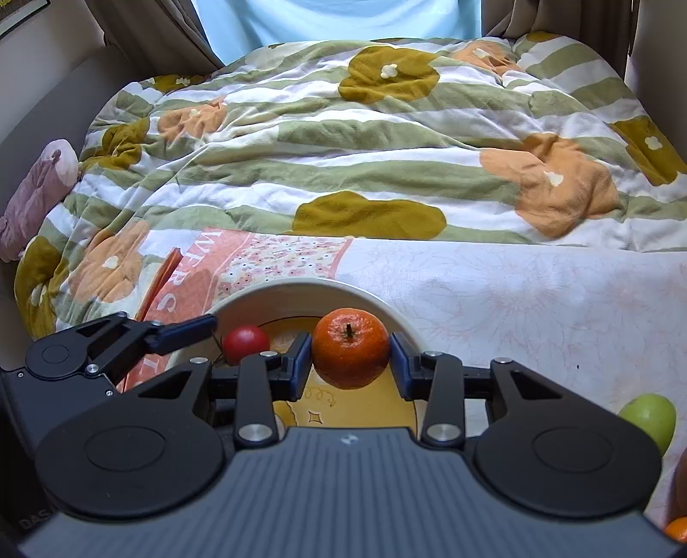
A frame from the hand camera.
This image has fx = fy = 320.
From the lens, the bowl near (275, 301) is about 8.8in away.
The additional distance from the camera to the spot at pixel (497, 286), beyond the orange mandarin near (350, 348), is 3.9in.
The actual distance between the bowl near (275, 301) and the spot at pixel (338, 57) is close to 32.9in.
From the camera's viewpoint, the closer of the spot at pixel (400, 347) and the spot at pixel (294, 174) is the spot at pixel (400, 347).
Between the spot at pixel (184, 37) and the spot at pixel (177, 116), the one lying at greater depth is the spot at pixel (184, 37).
